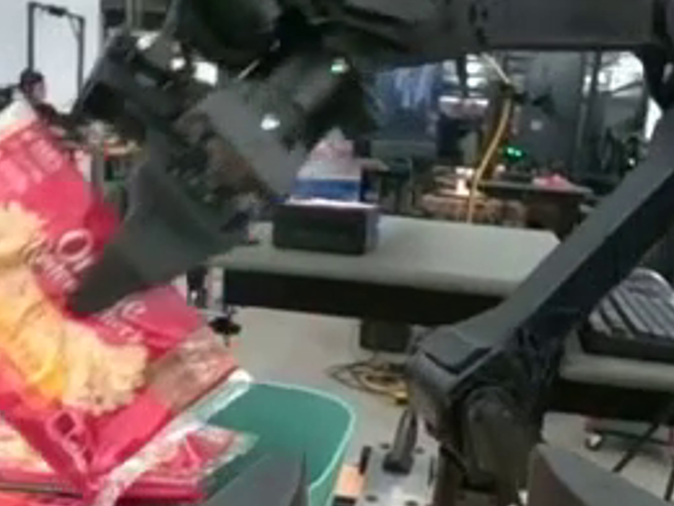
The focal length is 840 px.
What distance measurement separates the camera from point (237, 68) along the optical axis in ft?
1.536

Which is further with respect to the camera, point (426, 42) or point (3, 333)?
point (426, 42)

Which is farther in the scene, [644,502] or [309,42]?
[309,42]

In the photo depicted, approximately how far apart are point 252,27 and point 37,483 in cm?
26.2

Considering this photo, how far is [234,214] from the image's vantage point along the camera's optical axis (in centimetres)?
40.2

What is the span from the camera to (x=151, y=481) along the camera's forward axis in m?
0.412

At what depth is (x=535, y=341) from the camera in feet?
1.843

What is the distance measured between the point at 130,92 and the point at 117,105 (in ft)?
0.041

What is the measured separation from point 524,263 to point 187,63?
0.658 m

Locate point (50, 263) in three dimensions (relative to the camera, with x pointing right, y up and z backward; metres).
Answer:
(-0.138, -0.006, -0.407)

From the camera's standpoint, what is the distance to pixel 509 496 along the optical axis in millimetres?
555

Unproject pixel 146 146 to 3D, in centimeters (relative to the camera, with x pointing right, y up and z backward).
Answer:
(-9.3, 5.1, -42.0)

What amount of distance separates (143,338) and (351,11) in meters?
0.208

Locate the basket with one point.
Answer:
[320, 447]

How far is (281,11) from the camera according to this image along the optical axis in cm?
47.1

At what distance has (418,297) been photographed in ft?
2.925

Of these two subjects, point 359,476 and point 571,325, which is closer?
point 571,325

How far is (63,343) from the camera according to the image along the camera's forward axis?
0.399m
